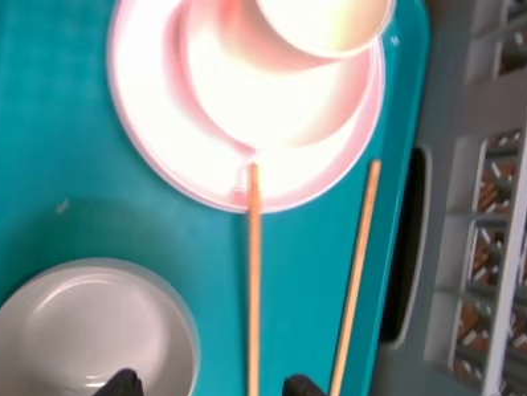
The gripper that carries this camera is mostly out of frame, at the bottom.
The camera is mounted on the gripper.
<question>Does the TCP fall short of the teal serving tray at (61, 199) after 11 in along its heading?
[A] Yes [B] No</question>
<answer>[B]</answer>
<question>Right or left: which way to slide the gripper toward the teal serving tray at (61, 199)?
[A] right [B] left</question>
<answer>[B]</answer>
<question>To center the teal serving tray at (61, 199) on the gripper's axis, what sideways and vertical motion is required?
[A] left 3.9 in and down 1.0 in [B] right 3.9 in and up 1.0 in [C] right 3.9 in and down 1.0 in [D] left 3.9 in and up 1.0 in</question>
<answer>[A]</answer>
